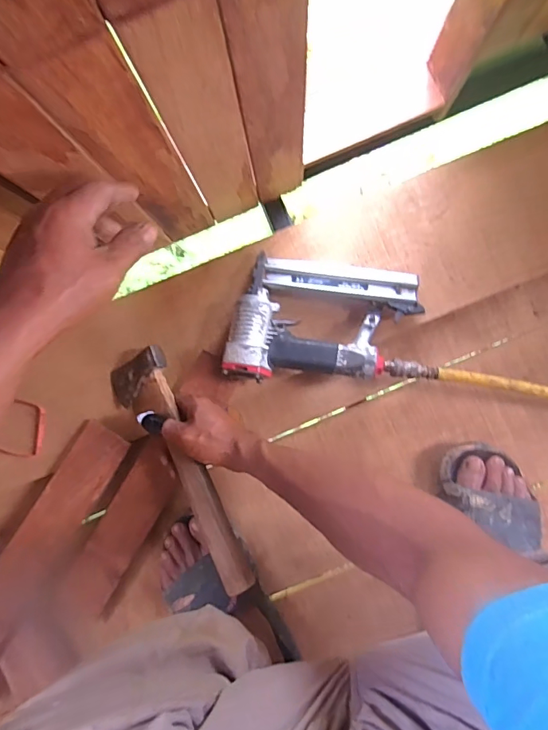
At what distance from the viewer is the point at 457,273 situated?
0.59 meters

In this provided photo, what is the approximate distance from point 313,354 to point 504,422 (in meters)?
0.28

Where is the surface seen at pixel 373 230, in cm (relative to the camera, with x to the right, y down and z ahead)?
(13.4, -18.3, 60.2)

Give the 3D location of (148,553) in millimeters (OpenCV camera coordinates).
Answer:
(-169, 252, 620)

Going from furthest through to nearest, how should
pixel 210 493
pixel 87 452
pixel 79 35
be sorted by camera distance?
pixel 87 452, pixel 210 493, pixel 79 35

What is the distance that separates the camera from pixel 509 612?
250mm

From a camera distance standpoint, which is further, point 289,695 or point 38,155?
point 289,695

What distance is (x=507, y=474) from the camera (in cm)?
57.3

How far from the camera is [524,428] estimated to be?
600mm

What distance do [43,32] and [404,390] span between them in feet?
1.73

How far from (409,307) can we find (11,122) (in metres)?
0.45

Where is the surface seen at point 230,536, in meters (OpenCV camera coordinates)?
(-0.050, 0.198, 0.533)

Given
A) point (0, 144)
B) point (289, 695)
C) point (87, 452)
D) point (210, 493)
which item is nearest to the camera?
point (0, 144)

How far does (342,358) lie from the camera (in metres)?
0.55

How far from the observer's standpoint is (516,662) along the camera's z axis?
231 mm

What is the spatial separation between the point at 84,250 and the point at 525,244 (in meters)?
0.54

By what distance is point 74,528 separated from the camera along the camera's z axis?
0.60 metres

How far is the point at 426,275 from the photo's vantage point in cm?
60.0

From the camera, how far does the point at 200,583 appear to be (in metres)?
0.57

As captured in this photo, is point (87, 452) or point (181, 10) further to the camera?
point (87, 452)

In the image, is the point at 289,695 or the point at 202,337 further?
the point at 202,337

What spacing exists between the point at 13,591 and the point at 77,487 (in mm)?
149

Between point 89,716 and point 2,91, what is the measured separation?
1.278 feet
